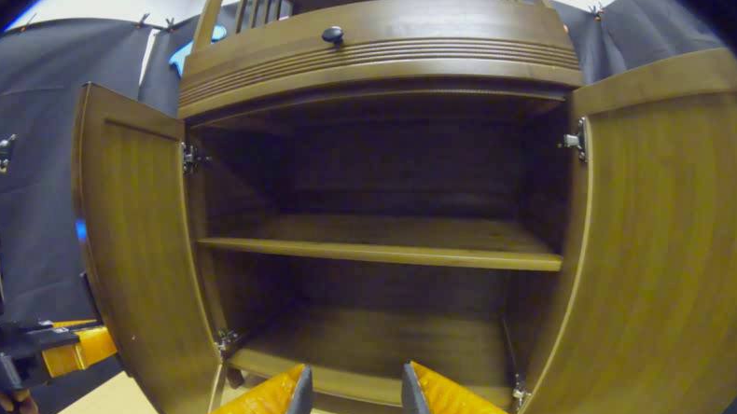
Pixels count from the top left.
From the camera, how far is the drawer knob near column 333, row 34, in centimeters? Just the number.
29.3
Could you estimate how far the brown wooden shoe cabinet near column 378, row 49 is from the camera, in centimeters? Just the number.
29.9
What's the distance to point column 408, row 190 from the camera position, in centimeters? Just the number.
60.9
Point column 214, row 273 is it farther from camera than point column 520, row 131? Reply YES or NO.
NO
